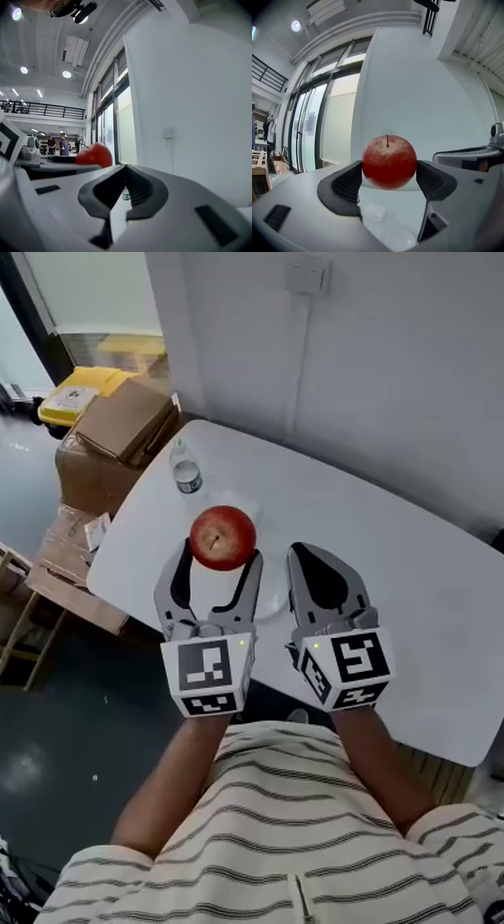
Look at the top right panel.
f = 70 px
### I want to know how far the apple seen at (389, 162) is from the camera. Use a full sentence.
The distance from the camera to the apple seen at (389, 162) is 0.065 m.

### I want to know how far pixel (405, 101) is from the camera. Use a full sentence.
The distance from the camera to pixel (405, 101) is 0.699 m.

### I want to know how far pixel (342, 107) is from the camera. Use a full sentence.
The distance from the camera to pixel (342, 107) is 1.246 m.

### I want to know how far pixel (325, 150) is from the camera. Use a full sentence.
The distance from the camera to pixel (325, 150) is 1.193 m.

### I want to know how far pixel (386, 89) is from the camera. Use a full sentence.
The distance from the camera to pixel (386, 89) is 0.768 m.

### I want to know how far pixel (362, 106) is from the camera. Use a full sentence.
The distance from the camera to pixel (362, 106) is 0.786 m.

